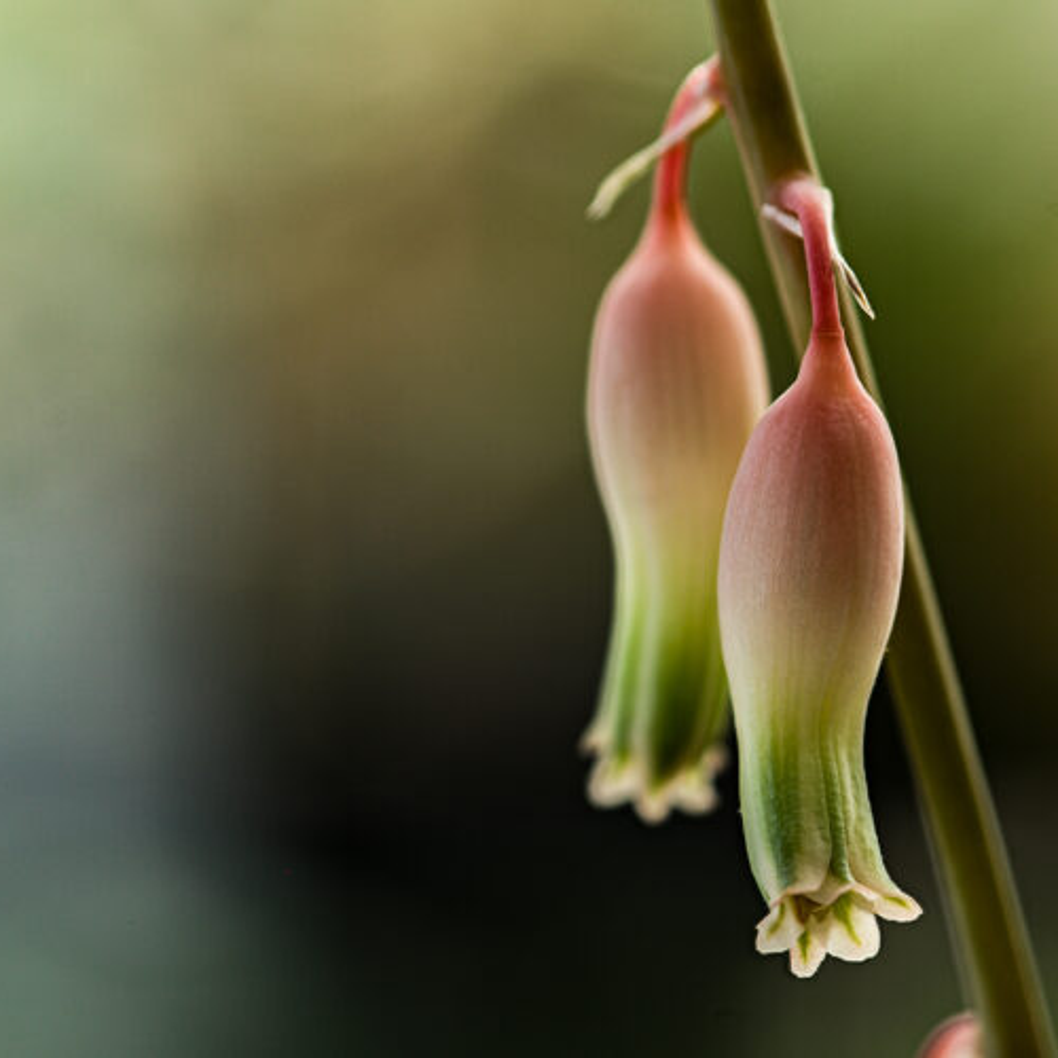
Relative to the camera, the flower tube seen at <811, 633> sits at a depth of 83 mm.
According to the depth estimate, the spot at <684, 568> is 99 mm from the camera.
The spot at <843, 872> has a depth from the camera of 85 mm.
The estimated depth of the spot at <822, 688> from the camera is 84 mm.
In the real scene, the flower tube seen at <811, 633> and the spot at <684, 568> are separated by 17 mm, point to point.
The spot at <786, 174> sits 85 mm from the camera.
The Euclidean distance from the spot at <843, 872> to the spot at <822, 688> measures 6 mm.
